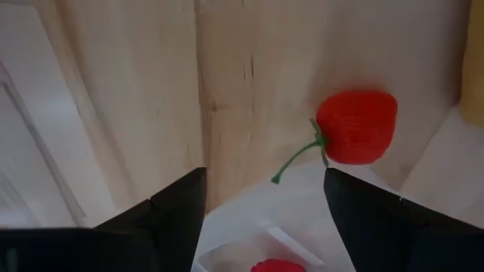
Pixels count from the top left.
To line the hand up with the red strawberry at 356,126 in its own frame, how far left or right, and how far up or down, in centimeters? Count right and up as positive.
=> +4.1, +2.2
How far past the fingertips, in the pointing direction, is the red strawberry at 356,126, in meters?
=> 0.010
